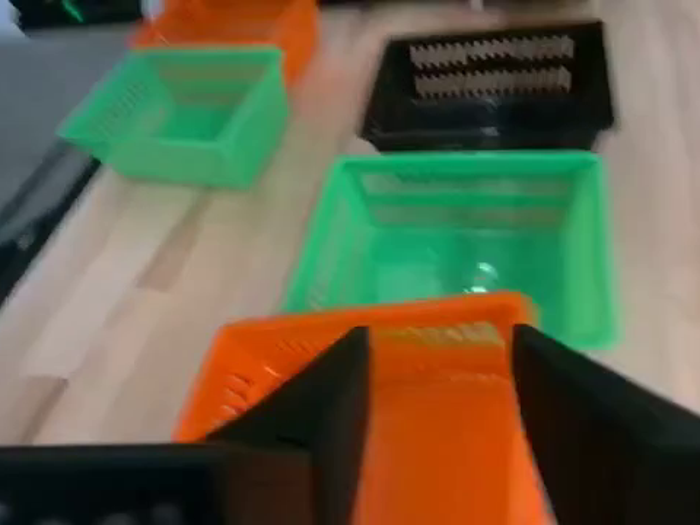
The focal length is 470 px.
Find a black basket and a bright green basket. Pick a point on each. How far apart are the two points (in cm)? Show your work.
Black basket: pixel (495, 89), depth ≈ 36.1 cm
Bright green basket: pixel (180, 121), depth ≈ 42.9 cm
Offset across the image ≈ 27.5 cm
Depth offset = 42.9 - 36.1 = 6.8 cm
Distance = √(offset across the image² + depth offset²) = √(27.5² + 6.8²) = 28.3 cm
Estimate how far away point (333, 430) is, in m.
0.065
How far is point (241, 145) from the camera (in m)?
0.341
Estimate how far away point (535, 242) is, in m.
0.291
